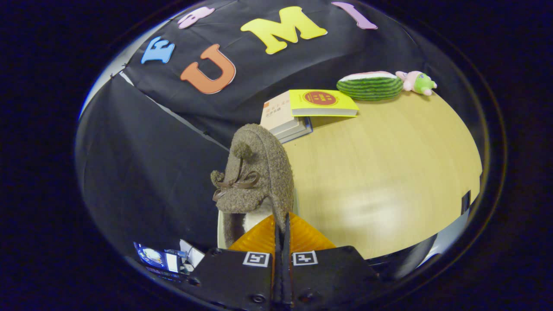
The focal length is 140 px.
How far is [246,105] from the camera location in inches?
31.14

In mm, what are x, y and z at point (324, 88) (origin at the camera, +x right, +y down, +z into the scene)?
(247, -476, 690)

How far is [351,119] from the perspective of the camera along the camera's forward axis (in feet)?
1.623

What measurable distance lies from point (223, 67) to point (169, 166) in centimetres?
74.7

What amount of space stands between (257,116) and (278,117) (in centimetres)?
37.0

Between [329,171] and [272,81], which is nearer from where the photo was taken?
[329,171]

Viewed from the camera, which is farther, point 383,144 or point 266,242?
point 383,144

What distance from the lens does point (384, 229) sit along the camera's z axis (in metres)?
0.255

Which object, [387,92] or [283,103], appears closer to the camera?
[387,92]

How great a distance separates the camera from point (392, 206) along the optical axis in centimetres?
27.5

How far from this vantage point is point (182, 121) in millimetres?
796

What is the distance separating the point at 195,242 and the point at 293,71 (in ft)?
4.550

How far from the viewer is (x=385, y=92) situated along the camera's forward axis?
37.2 centimetres

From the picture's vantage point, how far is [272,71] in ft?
1.991

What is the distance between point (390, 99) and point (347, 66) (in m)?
0.338

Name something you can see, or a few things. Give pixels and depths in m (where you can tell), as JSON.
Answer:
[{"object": "watermelon-slice toy", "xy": [370, 85], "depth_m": 0.379}, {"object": "bench", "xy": [389, 172], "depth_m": 0.326}, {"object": "small plush toy", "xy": [417, 82]}, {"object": "shoe", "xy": [255, 172]}]

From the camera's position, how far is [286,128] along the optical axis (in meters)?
0.537

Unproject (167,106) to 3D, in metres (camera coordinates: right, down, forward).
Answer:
(-0.820, -0.447, 0.697)
